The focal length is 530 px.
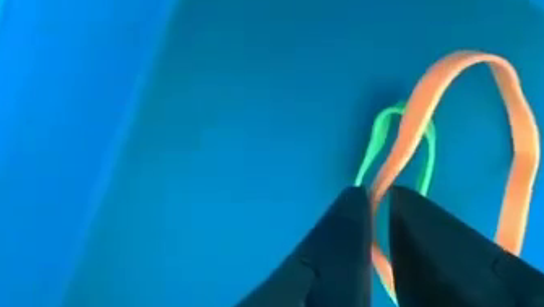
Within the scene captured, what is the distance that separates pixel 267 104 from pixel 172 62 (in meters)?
0.025

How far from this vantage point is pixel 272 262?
0.151 metres

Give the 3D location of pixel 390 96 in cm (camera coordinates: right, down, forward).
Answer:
(3.0, -1.5, 13.1)

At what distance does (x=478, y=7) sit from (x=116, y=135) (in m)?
0.095

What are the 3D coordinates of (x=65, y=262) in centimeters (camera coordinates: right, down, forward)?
(-5.5, 2.9, 15.1)

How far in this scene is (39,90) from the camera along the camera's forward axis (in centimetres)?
13.1

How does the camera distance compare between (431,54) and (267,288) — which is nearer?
(267,288)

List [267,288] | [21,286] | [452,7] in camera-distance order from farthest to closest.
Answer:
1. [21,286]
2. [452,7]
3. [267,288]

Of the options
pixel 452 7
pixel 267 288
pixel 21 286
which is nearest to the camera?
pixel 267 288

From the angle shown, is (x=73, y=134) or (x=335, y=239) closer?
(x=335, y=239)

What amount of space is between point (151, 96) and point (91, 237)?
44 mm

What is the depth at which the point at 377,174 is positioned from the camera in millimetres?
138

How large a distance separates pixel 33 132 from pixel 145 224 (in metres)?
0.037

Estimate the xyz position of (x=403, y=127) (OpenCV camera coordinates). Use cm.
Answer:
(3.4, -0.7, 13.2)

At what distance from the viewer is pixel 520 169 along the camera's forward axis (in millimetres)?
137

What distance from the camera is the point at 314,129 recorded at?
13.5 centimetres

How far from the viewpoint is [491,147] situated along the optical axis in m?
0.136

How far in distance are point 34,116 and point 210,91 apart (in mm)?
43

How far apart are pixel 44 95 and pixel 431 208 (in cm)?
9.5

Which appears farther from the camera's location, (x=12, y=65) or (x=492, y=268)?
(x=12, y=65)

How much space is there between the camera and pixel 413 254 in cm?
8.4

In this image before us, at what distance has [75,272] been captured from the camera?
0.152 meters

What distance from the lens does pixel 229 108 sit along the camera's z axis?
0.438 ft
